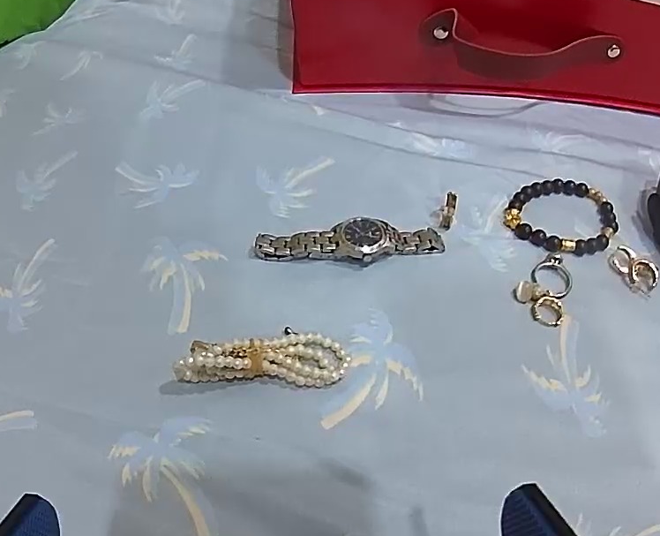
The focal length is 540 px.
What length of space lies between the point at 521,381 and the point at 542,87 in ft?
0.818

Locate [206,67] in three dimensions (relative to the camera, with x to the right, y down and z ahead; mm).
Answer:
(-93, -160, 400)

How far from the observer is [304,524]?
17.5 cm

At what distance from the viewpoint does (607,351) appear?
0.736 ft

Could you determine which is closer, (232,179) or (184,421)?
(184,421)

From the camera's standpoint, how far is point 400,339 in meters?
0.228

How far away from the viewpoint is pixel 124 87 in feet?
1.241

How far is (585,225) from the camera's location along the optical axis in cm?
27.9

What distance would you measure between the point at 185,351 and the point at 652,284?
0.765ft

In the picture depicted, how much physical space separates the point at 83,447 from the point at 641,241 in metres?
0.301

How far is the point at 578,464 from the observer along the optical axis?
7.42 inches

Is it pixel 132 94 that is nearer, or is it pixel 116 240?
pixel 116 240

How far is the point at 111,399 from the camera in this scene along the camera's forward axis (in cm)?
20.7

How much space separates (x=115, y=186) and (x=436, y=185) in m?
0.184

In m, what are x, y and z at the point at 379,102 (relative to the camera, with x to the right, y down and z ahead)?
(0.035, -0.112, 0.357)

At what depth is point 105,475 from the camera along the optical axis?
185 mm

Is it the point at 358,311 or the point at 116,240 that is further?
the point at 116,240

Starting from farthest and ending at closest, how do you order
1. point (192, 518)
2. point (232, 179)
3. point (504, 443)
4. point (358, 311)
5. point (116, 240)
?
1. point (232, 179)
2. point (116, 240)
3. point (358, 311)
4. point (504, 443)
5. point (192, 518)

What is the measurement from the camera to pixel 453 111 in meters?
0.352

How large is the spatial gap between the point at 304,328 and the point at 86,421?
101mm

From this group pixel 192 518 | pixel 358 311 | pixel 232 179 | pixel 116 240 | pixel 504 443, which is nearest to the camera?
pixel 192 518

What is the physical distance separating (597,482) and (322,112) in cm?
26.0

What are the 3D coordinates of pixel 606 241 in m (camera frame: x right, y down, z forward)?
(0.149, -0.018, 0.265)
